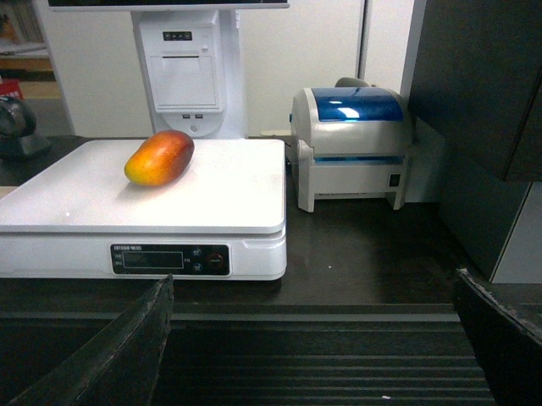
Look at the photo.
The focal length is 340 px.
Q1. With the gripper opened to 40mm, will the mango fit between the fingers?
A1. No

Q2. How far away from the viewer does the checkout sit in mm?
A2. 420mm

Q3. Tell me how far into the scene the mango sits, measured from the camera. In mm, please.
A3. 420mm

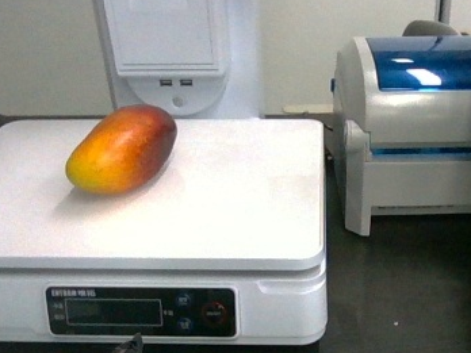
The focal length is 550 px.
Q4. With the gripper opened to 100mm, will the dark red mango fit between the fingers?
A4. Yes

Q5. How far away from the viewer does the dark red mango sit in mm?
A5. 420mm

